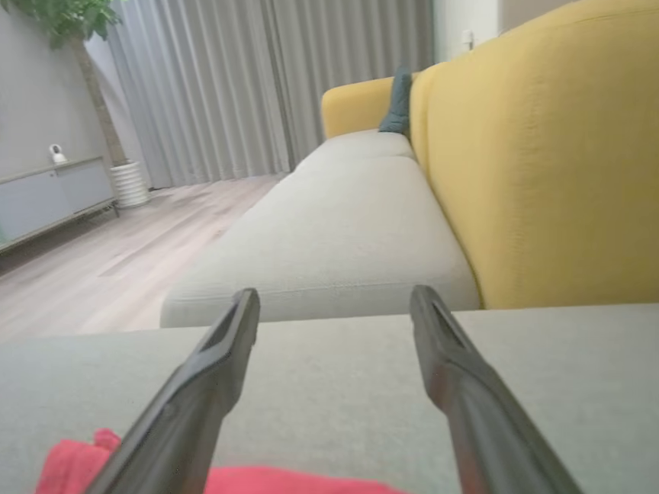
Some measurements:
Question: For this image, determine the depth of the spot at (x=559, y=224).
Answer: 46.2 centimetres

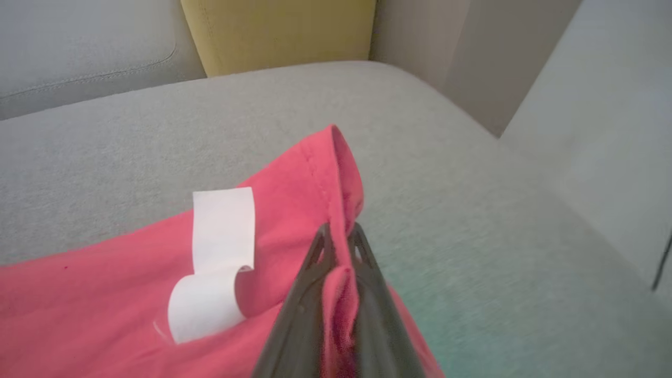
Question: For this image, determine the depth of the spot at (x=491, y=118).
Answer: 54.6 centimetres

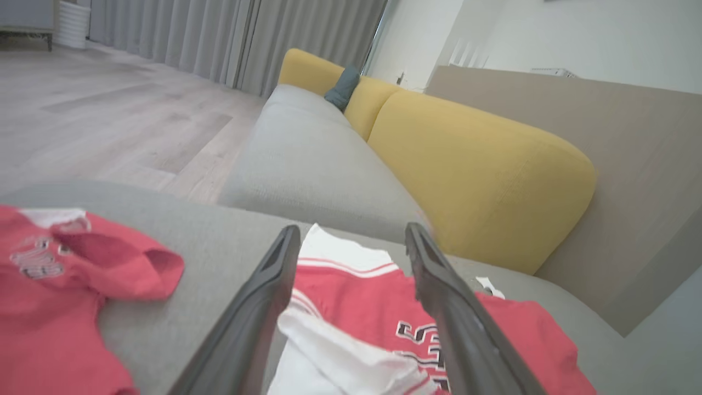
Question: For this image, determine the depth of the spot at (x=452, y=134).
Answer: 87.0 centimetres

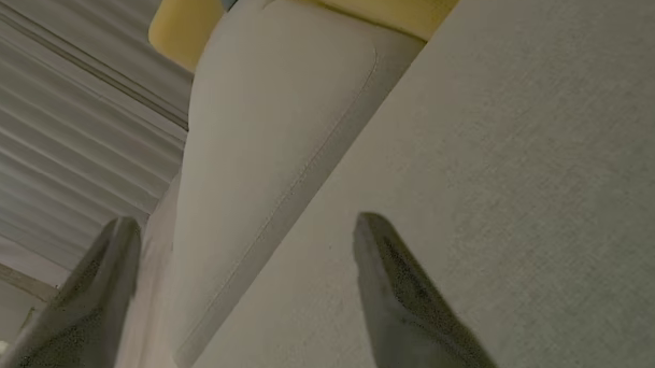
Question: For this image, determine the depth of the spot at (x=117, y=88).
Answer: 363.7 centimetres

